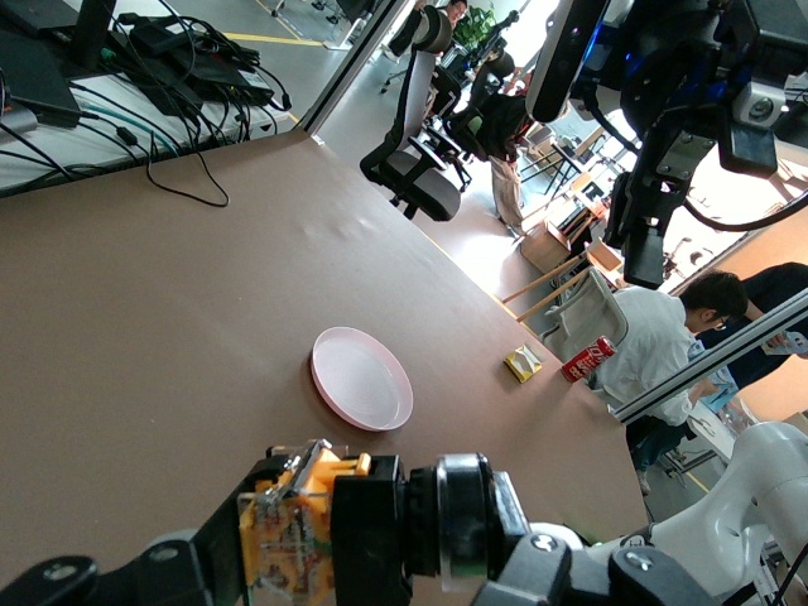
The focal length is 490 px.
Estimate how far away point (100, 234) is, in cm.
62.0
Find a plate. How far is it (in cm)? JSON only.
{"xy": [360, 379], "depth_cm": 76.5}
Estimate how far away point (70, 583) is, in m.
0.098
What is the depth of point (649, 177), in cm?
34.5
